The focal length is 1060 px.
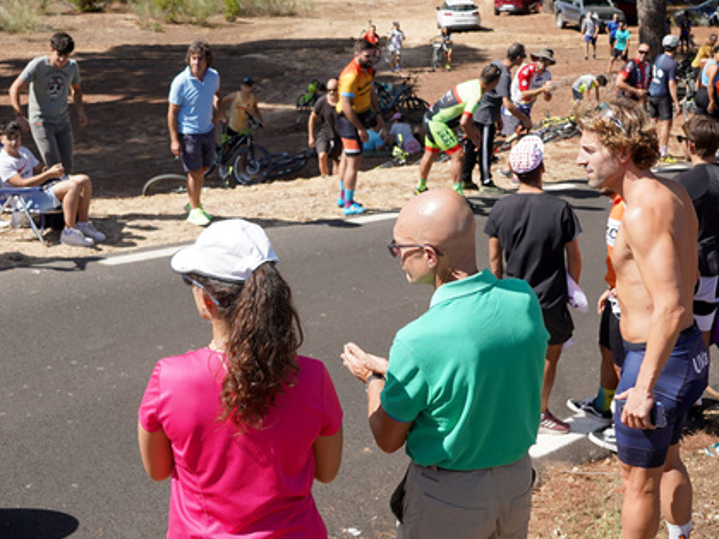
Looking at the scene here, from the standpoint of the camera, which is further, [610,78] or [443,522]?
[610,78]

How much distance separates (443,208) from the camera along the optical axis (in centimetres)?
310

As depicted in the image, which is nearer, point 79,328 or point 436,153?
point 79,328

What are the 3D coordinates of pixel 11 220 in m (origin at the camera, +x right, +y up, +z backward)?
(-3.30, 0.46, -9.81)

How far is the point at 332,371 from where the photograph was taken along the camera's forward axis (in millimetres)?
7031

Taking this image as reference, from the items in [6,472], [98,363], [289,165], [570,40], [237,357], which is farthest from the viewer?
[570,40]

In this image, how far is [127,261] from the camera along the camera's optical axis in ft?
29.7

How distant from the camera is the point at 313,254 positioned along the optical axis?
9.60 m

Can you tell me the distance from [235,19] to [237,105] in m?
21.5

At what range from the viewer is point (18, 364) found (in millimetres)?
6795

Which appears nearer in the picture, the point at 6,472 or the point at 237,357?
the point at 237,357

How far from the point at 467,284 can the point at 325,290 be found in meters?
5.60

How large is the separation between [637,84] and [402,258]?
43.1 feet

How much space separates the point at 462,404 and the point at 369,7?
37382mm

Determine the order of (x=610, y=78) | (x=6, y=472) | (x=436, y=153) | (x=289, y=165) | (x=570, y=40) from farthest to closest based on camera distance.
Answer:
(x=570, y=40)
(x=610, y=78)
(x=289, y=165)
(x=436, y=153)
(x=6, y=472)

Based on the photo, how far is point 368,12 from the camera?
123 ft

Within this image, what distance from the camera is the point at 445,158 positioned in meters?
13.4

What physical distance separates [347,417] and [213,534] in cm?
372

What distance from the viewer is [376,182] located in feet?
41.8

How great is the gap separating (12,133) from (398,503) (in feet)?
23.8

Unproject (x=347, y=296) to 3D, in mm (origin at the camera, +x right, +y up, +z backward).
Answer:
(-108, -212, -8544)

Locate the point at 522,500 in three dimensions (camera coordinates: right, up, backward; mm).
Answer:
(478, -686, -3226)

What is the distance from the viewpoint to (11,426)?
5985 millimetres
